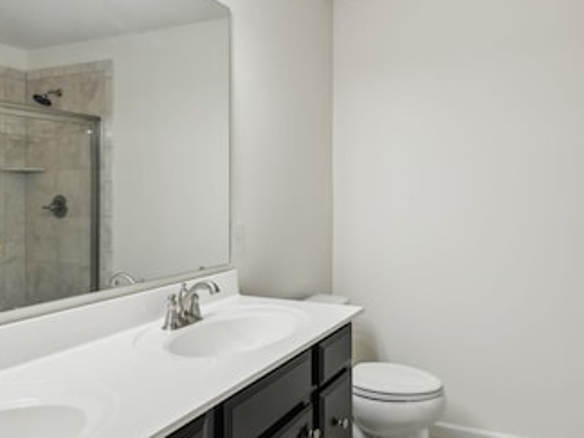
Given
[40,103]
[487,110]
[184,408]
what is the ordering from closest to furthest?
1. [184,408]
2. [40,103]
3. [487,110]

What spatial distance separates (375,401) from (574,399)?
0.98 metres

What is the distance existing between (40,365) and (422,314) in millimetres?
1729

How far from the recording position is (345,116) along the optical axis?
2580mm

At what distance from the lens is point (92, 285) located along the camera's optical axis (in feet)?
4.79

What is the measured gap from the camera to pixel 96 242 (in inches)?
58.2

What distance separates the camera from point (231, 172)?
1913 millimetres

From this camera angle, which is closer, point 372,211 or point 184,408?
point 184,408

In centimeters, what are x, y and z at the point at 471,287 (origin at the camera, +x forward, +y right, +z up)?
(227, 90, -34)

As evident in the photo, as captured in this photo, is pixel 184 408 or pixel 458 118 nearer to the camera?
pixel 184 408

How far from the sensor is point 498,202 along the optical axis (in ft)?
7.13

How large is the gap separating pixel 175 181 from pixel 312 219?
91 centimetres

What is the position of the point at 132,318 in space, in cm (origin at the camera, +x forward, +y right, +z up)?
(152, -46, -29)

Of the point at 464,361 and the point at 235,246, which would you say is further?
the point at 464,361

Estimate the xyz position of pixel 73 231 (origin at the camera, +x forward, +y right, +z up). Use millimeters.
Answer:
(1419, -588, -31)

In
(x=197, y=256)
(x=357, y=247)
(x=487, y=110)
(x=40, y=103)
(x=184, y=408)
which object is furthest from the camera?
(x=357, y=247)

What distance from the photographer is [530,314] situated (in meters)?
2.13

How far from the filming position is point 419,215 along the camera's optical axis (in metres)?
2.39

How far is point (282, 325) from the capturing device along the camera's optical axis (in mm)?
1621

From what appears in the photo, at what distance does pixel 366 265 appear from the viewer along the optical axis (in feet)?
8.37

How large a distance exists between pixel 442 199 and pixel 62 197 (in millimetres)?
1656

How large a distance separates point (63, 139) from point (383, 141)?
1551 mm

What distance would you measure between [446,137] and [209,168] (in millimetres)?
1187
